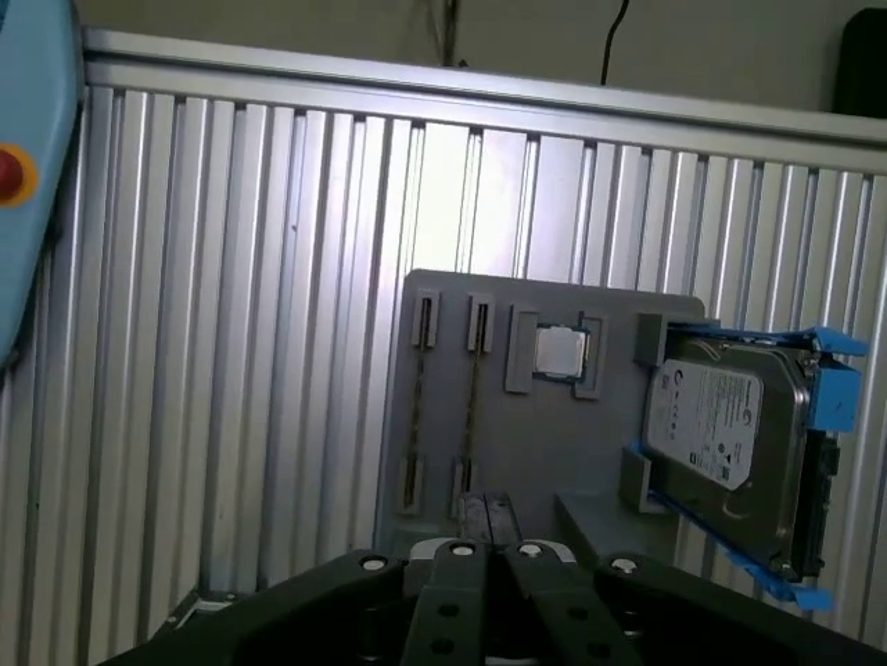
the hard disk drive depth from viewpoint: 11 inches
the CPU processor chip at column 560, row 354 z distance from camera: 14 inches
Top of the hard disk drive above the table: 6 inches
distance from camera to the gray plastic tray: 15 inches
